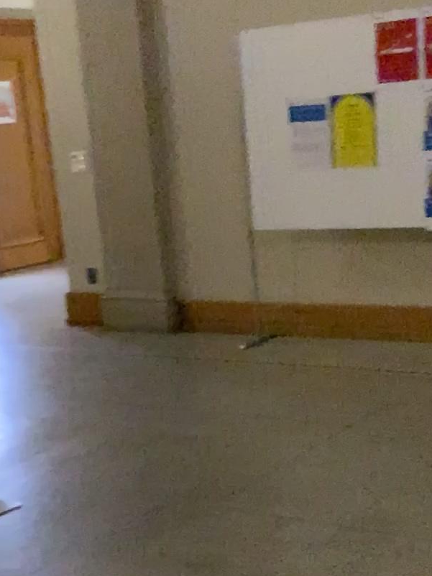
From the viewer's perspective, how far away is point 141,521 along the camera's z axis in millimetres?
4358

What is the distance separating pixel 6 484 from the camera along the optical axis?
4927mm

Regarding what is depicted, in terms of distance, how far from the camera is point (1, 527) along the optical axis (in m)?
4.42

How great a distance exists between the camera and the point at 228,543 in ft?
13.3
